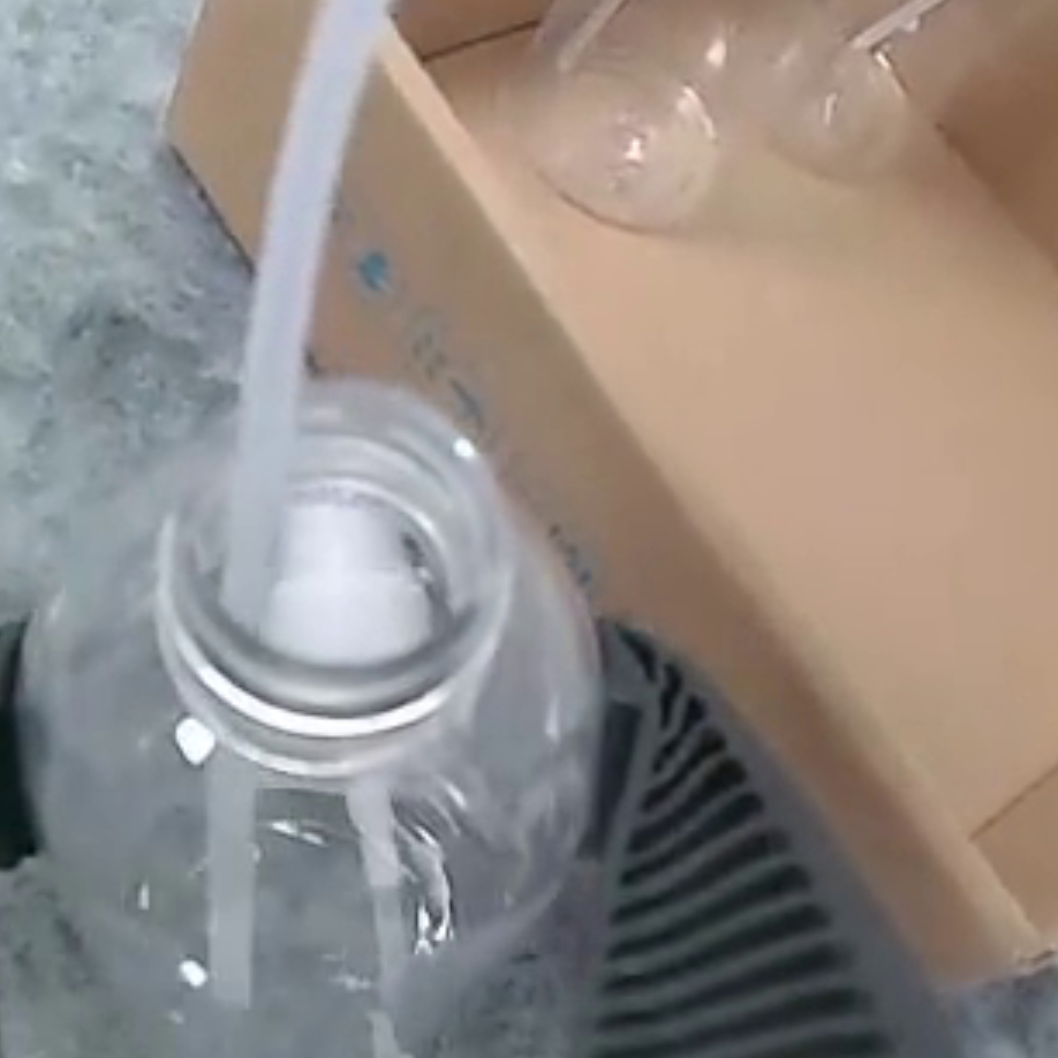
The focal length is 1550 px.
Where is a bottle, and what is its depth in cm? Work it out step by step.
Location: (309, 814)
Opposite edges: (72, 917), (558, 568)
Size in the image = √((558 − 72)² + (917 − 568)²) = 598 px
Physical size ≈ 4.6 cm
Depth = focal length × physical size / size in the image = 1550 × 4.6 / 598 = 11.9 cm
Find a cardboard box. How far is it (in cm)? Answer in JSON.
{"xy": [1021, 461], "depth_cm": 26.3}
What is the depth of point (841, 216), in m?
0.279
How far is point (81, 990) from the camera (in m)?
0.178
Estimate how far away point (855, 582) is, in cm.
23.9
